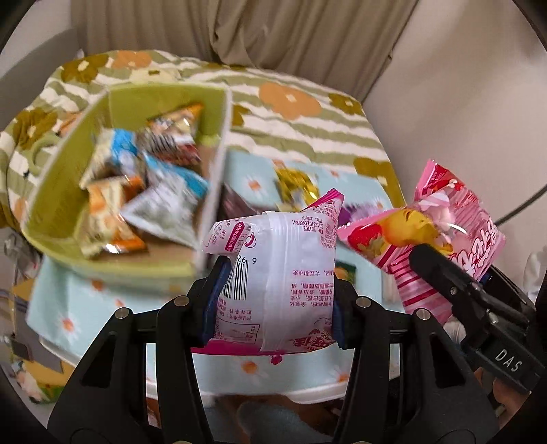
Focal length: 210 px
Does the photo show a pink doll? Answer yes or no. No
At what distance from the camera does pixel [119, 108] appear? From where the picture was taken, pixel [119, 108] is about 29.0 cm away.
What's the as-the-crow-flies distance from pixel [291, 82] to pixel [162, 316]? Measured point to point, pixel [291, 82] and pixel [162, 316] are 127.4 cm apart.
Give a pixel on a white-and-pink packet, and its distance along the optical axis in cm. [274, 270], 8.8 cm
